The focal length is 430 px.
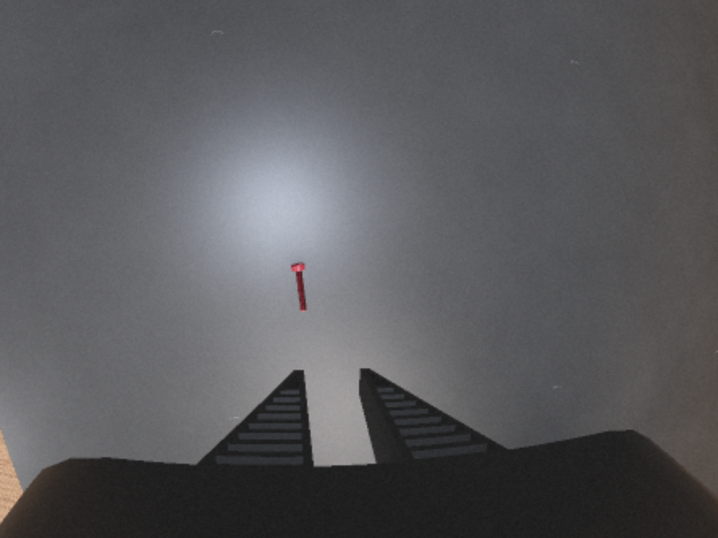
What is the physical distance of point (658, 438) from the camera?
0.35m

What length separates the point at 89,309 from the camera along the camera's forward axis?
0.23m

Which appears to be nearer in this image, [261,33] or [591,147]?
[261,33]

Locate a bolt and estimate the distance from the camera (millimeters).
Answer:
[299,283], 242 millimeters

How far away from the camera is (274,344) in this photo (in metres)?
0.25

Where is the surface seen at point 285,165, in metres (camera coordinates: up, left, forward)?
(0.058, 0.040, 0.233)

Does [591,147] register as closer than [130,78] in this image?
No

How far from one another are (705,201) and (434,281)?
28.2cm

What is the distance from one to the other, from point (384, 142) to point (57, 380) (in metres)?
0.26

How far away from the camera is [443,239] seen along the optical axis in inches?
10.23

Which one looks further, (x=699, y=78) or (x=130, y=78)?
(x=699, y=78)

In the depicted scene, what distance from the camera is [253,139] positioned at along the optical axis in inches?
8.94

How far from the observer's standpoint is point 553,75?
25.4 centimetres

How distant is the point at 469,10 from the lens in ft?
0.77

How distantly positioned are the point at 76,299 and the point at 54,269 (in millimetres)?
24

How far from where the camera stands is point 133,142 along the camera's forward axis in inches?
8.40

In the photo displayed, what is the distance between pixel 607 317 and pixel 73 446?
0.41 metres

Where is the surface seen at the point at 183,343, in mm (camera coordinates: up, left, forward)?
(-45, 104, 241)
